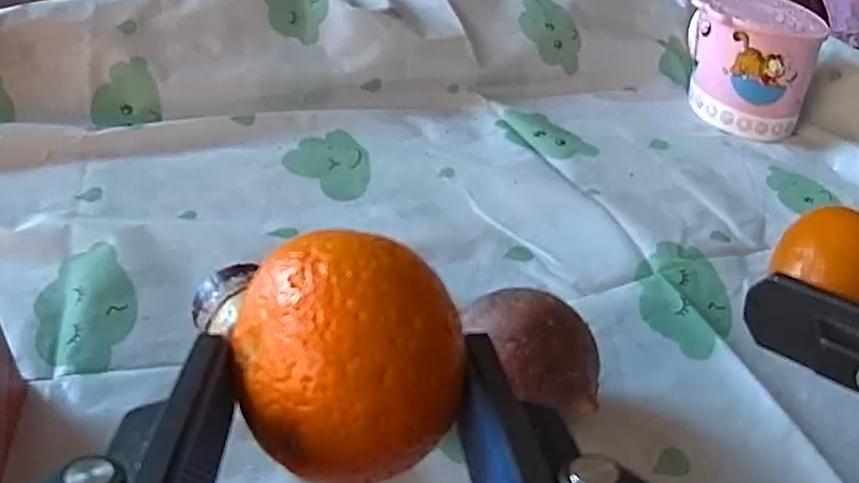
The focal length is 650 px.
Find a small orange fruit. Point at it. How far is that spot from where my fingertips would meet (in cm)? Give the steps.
Where the fingertips would meet: at (340, 357), depth ≈ 13.1 cm
Small orange fruit: at (346, 340), depth ≈ 9.7 cm
Forward = object depth − fingertip depth = 9.7 − 13.1 = -3.4 cm
Right of the fingertips ≈ 0.1 cm
Down from the fingertips ≈ -1.2 cm
Distance = √(forward² + right² + down²) = √((-3.4)² + 0.1² + (-1.2)²) = 3.6 cm
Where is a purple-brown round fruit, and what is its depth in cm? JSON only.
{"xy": [551, 359], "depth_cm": 16.3}
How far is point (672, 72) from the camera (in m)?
0.439
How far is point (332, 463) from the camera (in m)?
0.097
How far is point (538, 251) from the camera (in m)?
0.268
